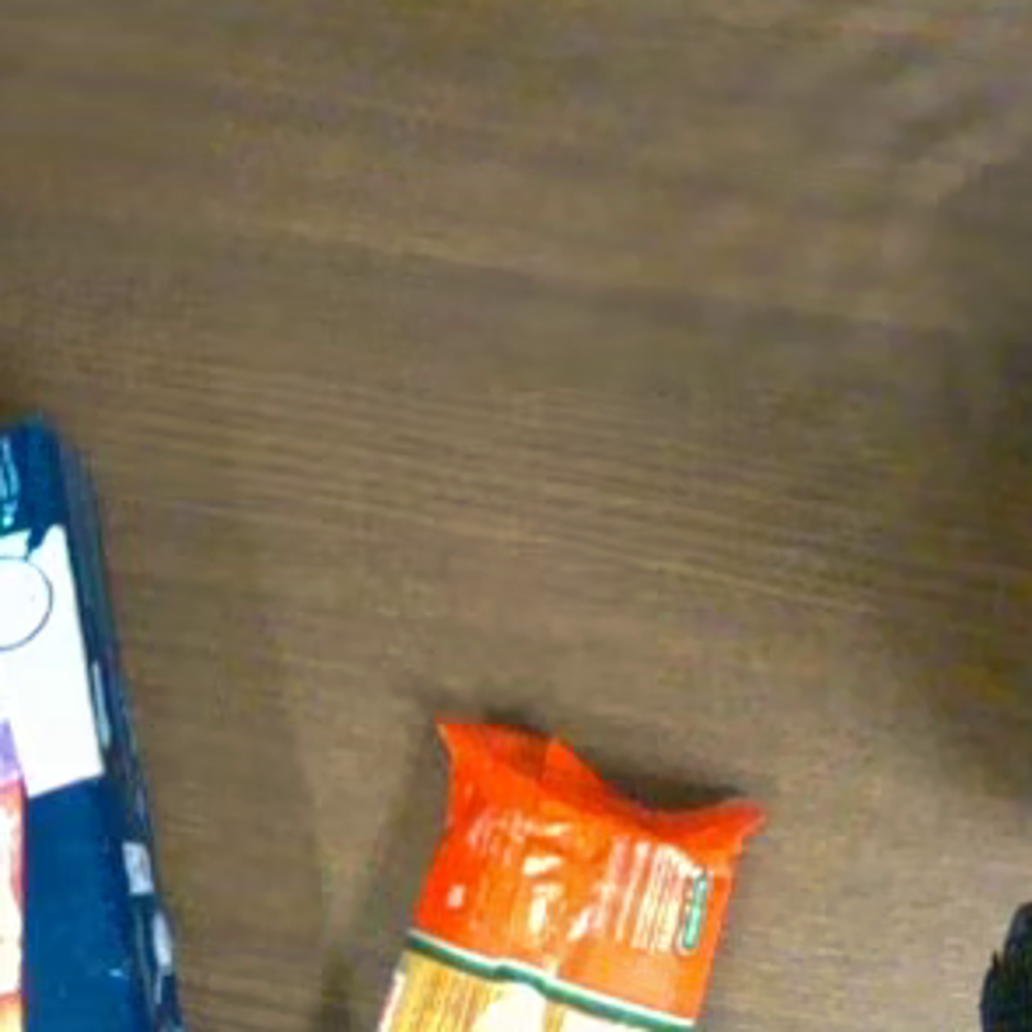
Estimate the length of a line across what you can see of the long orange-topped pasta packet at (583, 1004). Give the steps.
Physical size ≈ 8.1 cm
Opposite edges: (405, 959), (690, 1031)
Size in the image = √((690 − 405)² + (1031 − 959)²) = 294 px
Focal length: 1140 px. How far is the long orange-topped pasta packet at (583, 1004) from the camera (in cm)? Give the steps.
Depth = focal length × physical size ÷ size in the image = 1140 × 8.1 ÷ 294 = 31.4 cm
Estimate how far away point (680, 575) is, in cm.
37.1
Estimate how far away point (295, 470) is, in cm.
38.8
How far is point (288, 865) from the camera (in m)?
0.353
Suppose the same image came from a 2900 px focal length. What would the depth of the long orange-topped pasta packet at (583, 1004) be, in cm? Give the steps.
Depth = focal length × physical size ÷ size in the image = 2900 × 8.1 ÷ 294 = 79.9 cm
